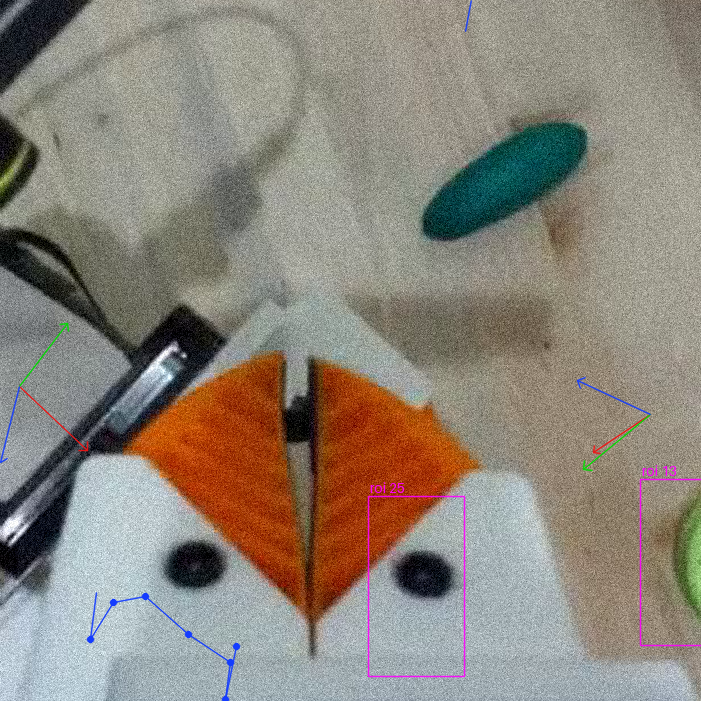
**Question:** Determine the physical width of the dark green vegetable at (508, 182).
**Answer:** Approx. 0.035m

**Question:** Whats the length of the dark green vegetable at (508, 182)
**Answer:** Approx. 0.092m

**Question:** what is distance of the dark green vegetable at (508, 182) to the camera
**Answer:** Approx. 0.406m

